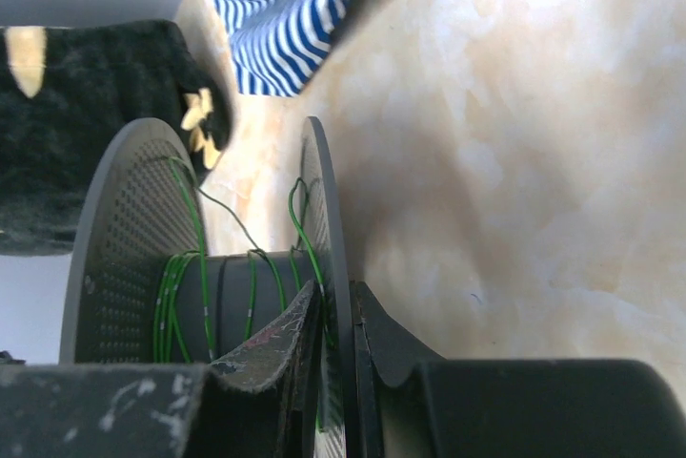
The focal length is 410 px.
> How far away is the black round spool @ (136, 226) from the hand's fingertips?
approx. 7.1 cm
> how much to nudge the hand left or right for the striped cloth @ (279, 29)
left by 3.2 cm
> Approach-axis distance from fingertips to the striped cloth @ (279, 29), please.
approx. 14.1 cm
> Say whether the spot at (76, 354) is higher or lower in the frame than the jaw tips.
lower
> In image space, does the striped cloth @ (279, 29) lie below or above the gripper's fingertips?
above
